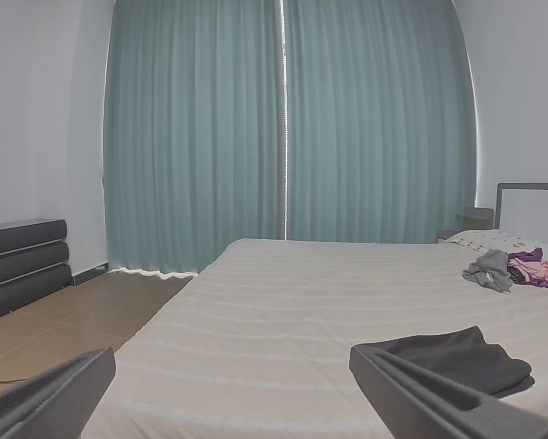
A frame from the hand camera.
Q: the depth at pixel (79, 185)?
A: 173 cm
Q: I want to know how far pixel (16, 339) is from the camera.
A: 83 cm
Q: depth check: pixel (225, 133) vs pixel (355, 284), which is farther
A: pixel (225, 133)
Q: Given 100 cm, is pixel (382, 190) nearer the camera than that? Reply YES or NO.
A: NO
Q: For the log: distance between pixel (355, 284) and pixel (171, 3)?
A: 273 cm
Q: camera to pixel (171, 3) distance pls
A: 185 cm
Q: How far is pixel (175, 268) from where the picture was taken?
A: 213 cm
